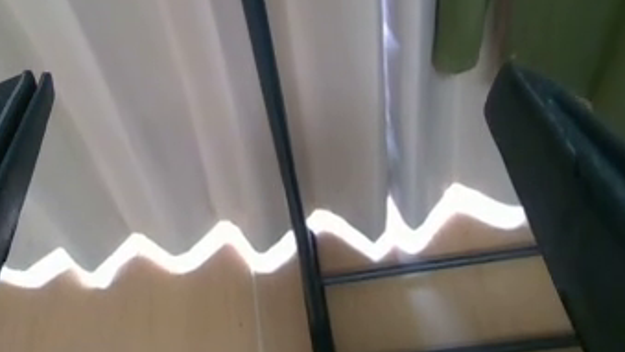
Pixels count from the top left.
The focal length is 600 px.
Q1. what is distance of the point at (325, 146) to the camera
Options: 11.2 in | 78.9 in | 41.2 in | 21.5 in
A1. 41.2 in

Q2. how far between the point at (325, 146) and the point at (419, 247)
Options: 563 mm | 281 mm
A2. 281 mm

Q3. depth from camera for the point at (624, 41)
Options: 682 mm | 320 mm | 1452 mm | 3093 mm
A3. 682 mm

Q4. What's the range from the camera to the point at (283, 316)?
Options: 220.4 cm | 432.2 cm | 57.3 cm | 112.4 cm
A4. 112.4 cm

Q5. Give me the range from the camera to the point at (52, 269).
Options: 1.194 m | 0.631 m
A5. 1.194 m

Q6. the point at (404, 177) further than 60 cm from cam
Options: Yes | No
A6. Yes

